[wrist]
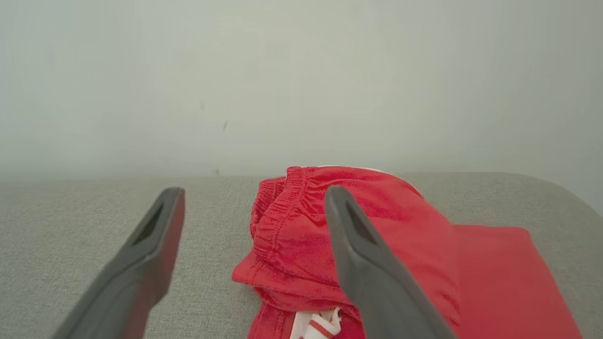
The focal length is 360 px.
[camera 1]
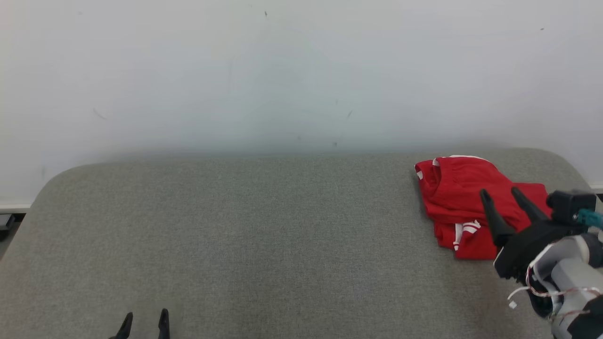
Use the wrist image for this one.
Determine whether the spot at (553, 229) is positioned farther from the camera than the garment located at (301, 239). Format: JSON {"answer": true}
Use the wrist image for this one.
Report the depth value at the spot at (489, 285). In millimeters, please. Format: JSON {"answer_mm": 262}
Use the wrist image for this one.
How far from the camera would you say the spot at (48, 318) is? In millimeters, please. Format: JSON {"answer_mm": 255}
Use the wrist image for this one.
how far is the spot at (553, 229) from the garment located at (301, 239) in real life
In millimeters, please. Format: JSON {"answer_mm": 272}
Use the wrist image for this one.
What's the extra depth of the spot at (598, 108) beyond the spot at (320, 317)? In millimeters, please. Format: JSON {"answer_mm": 317}
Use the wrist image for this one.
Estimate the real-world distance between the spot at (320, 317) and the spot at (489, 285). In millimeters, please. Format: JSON {"answer_mm": 127}
